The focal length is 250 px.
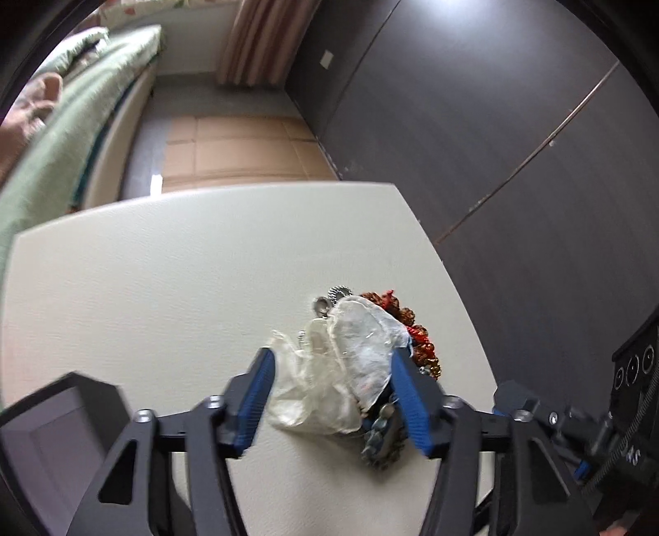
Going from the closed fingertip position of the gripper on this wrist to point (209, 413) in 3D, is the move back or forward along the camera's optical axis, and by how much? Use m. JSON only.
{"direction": "back", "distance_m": 0.062}

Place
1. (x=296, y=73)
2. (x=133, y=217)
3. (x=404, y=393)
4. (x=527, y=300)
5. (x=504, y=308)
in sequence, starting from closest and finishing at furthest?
(x=404, y=393)
(x=133, y=217)
(x=527, y=300)
(x=504, y=308)
(x=296, y=73)

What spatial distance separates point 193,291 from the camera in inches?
5.89

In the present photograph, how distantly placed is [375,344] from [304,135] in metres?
1.179

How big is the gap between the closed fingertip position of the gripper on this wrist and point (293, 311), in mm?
52

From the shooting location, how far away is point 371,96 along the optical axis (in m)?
0.704

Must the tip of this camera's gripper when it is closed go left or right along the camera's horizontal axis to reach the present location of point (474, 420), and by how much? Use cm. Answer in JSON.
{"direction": "right", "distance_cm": 4.5}

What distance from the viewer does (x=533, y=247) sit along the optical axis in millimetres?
410

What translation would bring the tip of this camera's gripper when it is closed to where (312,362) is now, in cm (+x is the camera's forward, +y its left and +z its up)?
(-0.6, 0.9, -0.3)

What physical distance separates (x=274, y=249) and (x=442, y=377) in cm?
17.3

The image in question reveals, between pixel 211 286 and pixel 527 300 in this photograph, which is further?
pixel 527 300

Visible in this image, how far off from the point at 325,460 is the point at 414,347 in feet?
0.326

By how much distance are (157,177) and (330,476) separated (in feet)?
3.073

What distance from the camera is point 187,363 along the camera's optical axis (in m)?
0.130

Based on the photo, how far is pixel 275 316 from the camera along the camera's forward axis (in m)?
0.166

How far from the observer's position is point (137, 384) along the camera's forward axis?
0.360 ft

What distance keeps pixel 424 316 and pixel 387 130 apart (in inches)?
28.29

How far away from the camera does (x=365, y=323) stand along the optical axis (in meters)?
0.146

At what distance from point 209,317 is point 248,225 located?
3.13 inches

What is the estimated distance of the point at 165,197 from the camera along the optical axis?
0.168 meters

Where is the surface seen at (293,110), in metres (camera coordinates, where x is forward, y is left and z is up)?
(1.137, 0.206, 0.963)

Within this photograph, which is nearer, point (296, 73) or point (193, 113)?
point (193, 113)

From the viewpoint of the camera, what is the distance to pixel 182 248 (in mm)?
158

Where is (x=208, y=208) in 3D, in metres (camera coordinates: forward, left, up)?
(0.180, 0.099, 0.063)

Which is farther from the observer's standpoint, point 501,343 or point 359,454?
point 501,343

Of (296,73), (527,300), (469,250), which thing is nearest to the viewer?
(527,300)

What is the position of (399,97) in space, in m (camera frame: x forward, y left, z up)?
(0.607, -0.212, 0.588)
